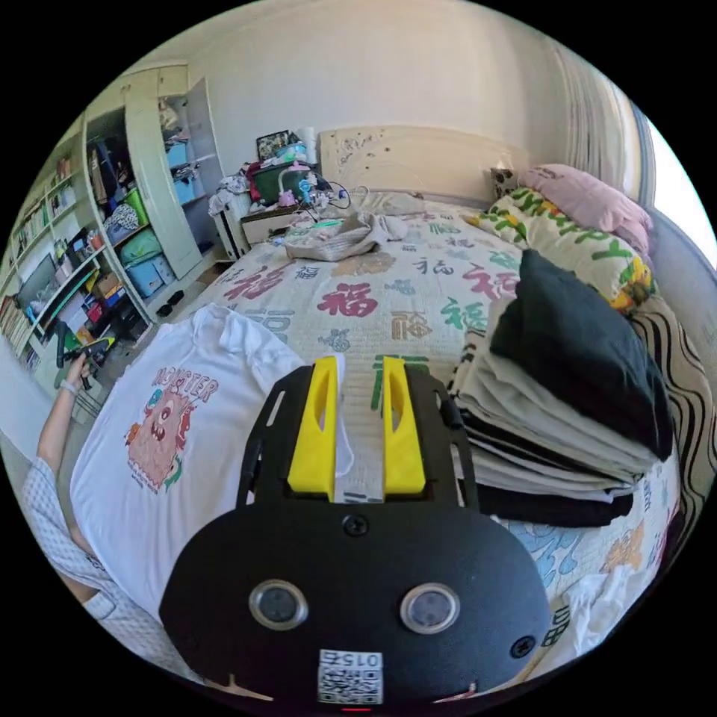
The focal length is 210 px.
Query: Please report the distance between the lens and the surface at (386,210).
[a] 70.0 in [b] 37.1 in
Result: b
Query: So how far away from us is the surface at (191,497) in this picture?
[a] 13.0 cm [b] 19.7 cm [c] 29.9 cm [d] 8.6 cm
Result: b
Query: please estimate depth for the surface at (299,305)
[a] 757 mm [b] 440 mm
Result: b
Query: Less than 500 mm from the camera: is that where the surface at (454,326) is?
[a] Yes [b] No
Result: a
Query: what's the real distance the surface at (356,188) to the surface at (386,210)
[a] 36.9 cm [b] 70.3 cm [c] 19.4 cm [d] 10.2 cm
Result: b
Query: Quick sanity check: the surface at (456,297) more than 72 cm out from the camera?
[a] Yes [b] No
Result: b
